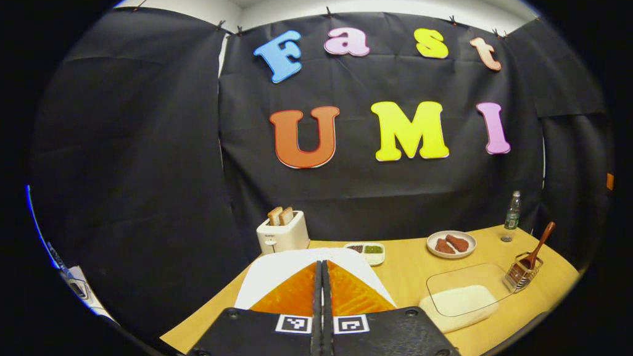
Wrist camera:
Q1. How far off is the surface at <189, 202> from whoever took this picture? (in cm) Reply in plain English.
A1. The depth of the surface at <189, 202> is 66.2cm.

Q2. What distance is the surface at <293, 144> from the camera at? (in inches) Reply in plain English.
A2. The surface at <293, 144> lies at roughly 31.7in from the camera.

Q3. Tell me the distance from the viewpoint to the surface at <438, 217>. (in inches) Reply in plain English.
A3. In this image, the depth of the surface at <438, 217> is roughly 28.4in.

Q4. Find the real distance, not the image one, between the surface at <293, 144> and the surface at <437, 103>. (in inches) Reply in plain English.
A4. A straight line from the surface at <293, 144> to the surface at <437, 103> would be 25.7in long.

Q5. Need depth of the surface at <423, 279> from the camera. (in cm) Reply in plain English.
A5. The camera sees the surface at <423, 279> at a depth of 39.8cm.

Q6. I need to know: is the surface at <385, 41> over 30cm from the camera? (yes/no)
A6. yes

